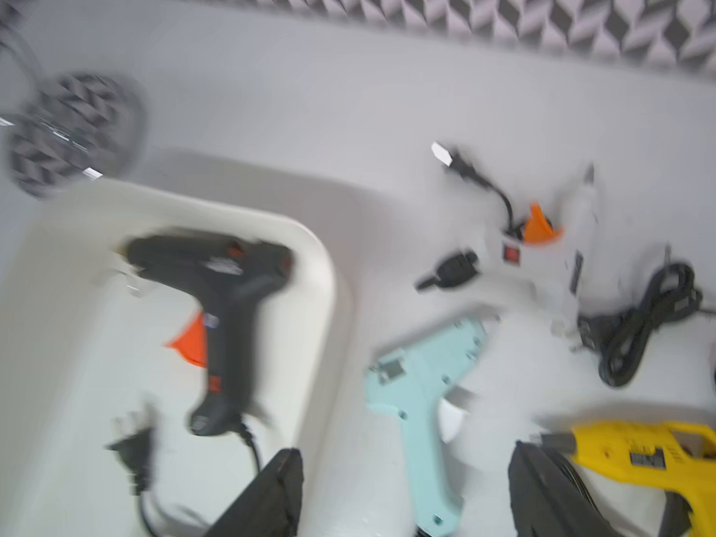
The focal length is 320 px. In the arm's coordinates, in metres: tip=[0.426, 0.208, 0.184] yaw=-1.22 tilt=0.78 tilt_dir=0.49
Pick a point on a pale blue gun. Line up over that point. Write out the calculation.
Pale blue gun: pixel (414, 376)
Spot straight below the gripper: (401, 407)
Error right in the image ≈ 0.011 m
Error up in the image ≈ 0.021 m
Image right, in the arm's axes = (cos(yaw), sin(yaw)) = (cos(-1.22), sin(-1.22)) = (0.344, -0.939)
Image up, in the arm's axes = (-sin(yaw), cos(yaw)) = (0.939, 0.344)
Move = error right × image right + error up × image up = 0.011 × (0.344, -0.939) + 0.021 × (0.939, 0.344) = (0.024, -0.003) m
Goal = tip + move = (0.426, 0.208) + (0.024, -0.003) = (0.450, 0.205) m
Distance to move = √(0.024² + (-0.003)²) = 0.024 m
Already lined up (within 0.02 m)? 0.024 ≥ 0.02, so no
